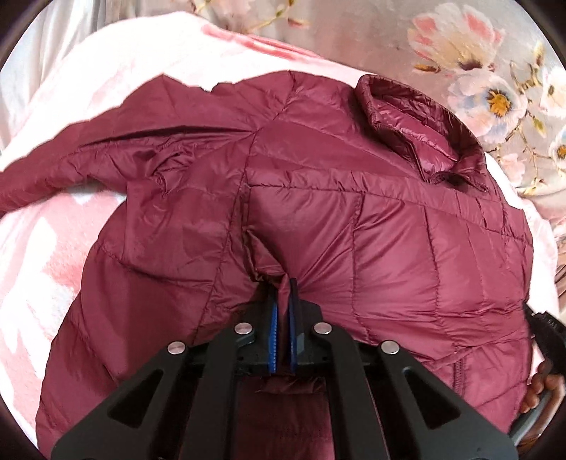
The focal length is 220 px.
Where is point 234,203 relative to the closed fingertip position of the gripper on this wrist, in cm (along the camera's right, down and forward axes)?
(-2.9, -5.1, 0.1)

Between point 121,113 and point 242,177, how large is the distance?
0.15 metres

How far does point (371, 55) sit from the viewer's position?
286mm

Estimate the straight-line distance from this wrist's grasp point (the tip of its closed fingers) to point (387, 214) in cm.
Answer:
8.3

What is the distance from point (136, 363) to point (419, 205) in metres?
0.20

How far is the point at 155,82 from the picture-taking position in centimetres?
16.3

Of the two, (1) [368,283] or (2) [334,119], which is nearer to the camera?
(1) [368,283]

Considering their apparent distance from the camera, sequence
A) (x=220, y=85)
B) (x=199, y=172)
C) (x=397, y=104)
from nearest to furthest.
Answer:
(x=199, y=172) → (x=220, y=85) → (x=397, y=104)

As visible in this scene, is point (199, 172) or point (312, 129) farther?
point (312, 129)

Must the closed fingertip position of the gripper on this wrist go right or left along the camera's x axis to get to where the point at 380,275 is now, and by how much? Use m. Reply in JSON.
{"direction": "right", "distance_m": 0.057}

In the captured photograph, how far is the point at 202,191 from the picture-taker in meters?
0.13

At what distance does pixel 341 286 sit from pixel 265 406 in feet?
0.24

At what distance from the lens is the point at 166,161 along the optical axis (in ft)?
0.43

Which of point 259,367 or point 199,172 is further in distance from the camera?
point 199,172

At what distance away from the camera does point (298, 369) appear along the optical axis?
0.06 metres

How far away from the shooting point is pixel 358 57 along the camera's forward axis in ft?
0.99

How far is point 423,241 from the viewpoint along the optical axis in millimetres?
128

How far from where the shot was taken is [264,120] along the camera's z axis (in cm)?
18.1

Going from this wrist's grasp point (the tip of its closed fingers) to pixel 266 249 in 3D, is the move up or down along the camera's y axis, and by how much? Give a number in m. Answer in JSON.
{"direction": "up", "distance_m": 0.024}

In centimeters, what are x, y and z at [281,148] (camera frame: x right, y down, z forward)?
(-0.1, -6.5, 16.6)

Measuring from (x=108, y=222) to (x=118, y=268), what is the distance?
34 mm

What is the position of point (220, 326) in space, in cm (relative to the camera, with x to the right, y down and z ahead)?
(-3.0, 4.6, 9.4)

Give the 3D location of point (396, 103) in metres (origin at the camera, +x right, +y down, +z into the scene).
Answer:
(0.169, -0.187, 0.251)

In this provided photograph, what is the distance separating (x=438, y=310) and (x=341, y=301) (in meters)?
0.07

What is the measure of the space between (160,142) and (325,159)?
13.1cm

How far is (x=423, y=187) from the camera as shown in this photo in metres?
0.15

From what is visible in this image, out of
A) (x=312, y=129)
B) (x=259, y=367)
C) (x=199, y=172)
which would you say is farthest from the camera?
(x=312, y=129)
